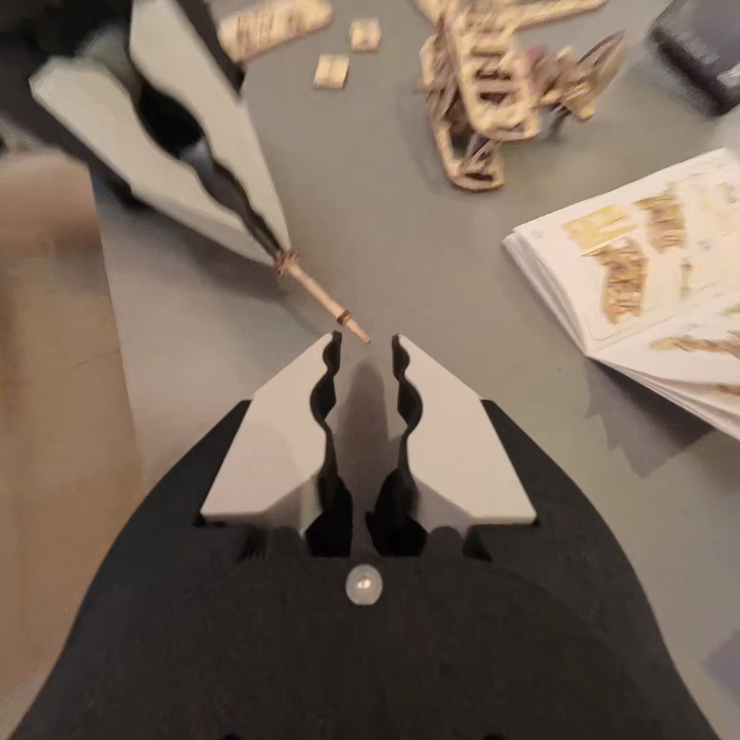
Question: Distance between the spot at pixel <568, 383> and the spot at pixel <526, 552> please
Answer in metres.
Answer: Estimated: 0.15 metres.

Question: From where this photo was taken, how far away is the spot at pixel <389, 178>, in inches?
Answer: I'd say 9 inches.

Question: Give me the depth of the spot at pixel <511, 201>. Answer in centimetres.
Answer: Depth: 22 centimetres.

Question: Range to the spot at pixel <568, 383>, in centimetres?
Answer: It's roughly 18 centimetres from the lens.

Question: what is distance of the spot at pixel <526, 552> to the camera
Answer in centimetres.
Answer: 6 centimetres from the camera.

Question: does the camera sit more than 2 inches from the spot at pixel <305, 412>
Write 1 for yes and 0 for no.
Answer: 1

